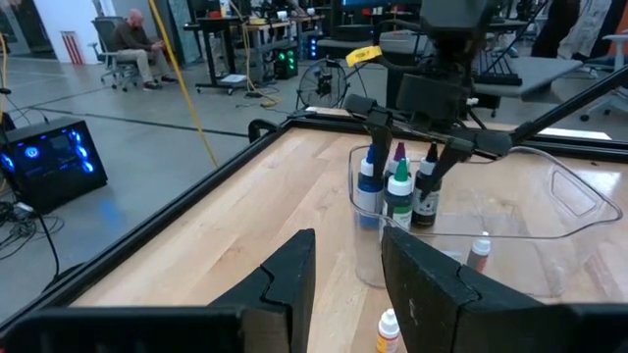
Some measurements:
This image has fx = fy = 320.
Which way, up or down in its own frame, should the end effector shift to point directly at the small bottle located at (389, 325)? Down.
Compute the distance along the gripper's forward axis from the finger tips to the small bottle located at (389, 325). 116 mm.
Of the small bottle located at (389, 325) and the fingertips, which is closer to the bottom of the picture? The small bottle located at (389, 325).
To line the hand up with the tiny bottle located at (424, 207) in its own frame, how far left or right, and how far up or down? 129 mm right, 119 mm down.
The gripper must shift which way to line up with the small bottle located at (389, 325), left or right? Right.
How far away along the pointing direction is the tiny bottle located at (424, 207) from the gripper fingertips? 278 mm.
